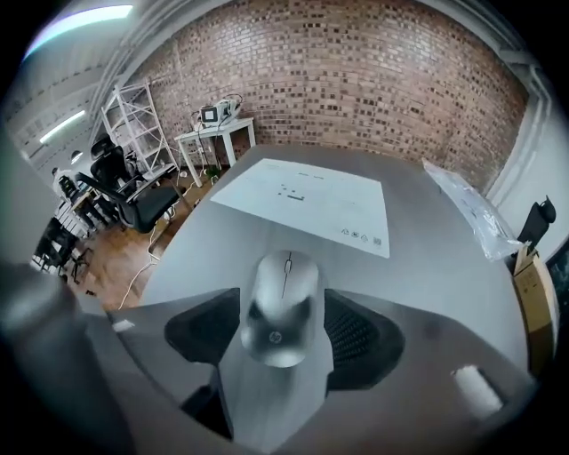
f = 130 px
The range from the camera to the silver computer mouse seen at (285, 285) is 104 mm.
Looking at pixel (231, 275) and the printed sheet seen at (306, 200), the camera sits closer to pixel (231, 275).
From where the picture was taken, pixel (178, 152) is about 2010 mm away.
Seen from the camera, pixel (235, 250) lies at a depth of 166 mm.
